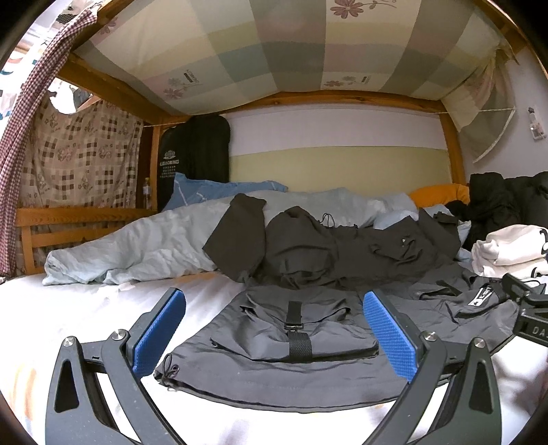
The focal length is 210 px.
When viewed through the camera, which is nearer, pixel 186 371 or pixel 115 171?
pixel 186 371

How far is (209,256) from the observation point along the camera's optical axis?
644 mm

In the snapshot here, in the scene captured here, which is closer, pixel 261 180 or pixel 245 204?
pixel 245 204

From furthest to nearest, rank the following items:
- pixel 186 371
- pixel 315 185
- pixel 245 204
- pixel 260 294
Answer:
pixel 315 185 > pixel 245 204 > pixel 260 294 > pixel 186 371

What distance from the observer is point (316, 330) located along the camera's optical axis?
23.1 centimetres

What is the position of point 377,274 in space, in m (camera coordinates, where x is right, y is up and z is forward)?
(0.255, -0.111, 0.456)

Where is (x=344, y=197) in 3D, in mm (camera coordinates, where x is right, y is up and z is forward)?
(325, 141, 905)

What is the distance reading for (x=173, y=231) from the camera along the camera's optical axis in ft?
2.326

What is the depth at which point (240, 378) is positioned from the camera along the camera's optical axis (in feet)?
0.530

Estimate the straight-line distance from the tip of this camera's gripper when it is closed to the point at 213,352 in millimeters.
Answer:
135

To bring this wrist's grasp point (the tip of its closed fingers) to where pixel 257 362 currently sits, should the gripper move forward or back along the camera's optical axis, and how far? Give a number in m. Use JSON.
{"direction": "forward", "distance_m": 0.064}

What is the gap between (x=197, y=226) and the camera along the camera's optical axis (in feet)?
2.404

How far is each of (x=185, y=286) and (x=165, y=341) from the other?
1.529 feet

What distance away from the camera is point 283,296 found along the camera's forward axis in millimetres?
393

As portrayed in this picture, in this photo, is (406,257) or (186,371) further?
(406,257)

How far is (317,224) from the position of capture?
2.048 feet

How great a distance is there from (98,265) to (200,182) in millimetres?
798

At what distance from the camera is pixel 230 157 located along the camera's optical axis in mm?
1202

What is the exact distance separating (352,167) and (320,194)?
315 mm

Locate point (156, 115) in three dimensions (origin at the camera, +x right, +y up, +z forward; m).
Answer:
(-0.798, 0.773, 1.129)

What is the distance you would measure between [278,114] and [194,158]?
22.78 inches

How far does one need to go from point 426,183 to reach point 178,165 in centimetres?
156.3

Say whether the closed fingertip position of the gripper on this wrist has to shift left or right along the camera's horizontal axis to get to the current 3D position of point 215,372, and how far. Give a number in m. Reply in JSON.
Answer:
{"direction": "left", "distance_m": 0.055}

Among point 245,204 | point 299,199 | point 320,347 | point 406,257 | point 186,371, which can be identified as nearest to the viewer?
point 186,371

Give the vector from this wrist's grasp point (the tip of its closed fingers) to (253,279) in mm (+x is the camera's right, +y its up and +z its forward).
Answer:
(-47, -91, 385)

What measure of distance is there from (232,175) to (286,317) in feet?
3.354

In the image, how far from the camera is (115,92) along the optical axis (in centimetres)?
73.3
